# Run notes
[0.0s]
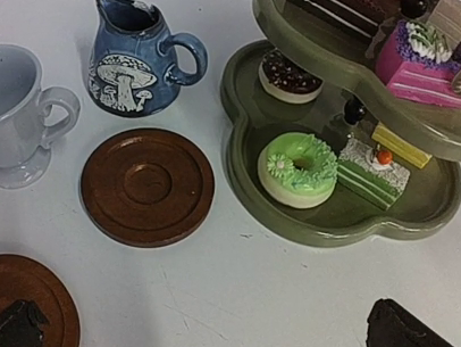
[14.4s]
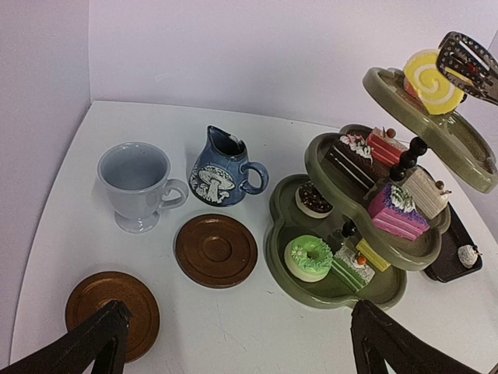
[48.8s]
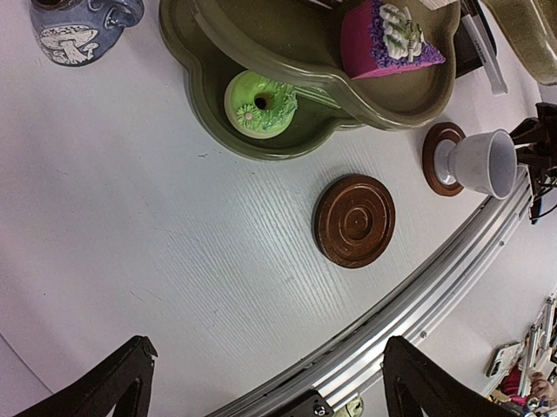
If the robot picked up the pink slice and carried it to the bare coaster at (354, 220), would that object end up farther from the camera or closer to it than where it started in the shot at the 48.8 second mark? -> farther
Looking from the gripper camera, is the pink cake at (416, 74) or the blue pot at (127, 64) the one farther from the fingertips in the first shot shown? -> the blue pot
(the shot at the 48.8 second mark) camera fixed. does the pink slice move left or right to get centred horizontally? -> left
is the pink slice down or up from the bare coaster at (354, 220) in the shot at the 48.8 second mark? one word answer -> up
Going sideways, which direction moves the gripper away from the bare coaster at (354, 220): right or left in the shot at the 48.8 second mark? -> left
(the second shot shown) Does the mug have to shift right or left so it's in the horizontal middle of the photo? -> right
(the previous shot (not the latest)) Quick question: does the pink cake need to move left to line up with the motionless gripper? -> yes
